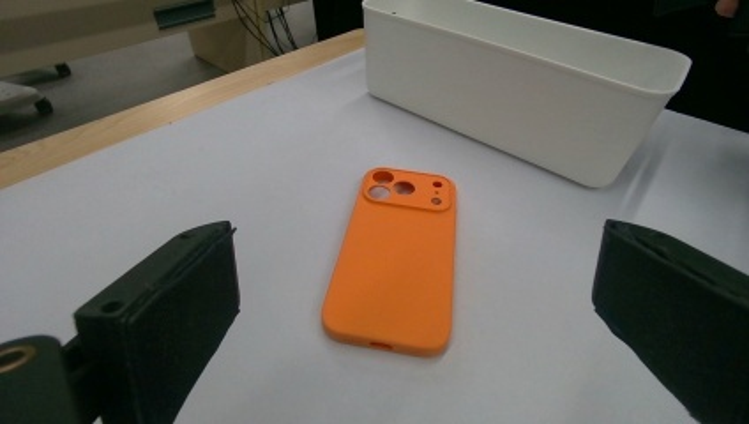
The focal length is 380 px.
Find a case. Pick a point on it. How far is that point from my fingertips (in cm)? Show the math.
Where the fingertips would meet: pixel (407, 237), depth ≈ 11.4 cm
Case: pixel (394, 264), depth ≈ 24.6 cm
Ahead = object depth − fingertip depth = 24.6 − 11.4 = 13.2 cm
Right of the fingertips ≈ 0.3 cm
Down from the fingertips ≈ 2.6 cm
Straight-line distance = √(ahead² + right² + down²) = √(13.2² + 0.3² + 2.6²) = 13.5 cm
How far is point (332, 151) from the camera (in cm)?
35.2
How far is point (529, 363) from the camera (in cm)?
21.3
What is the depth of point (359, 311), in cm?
22.1
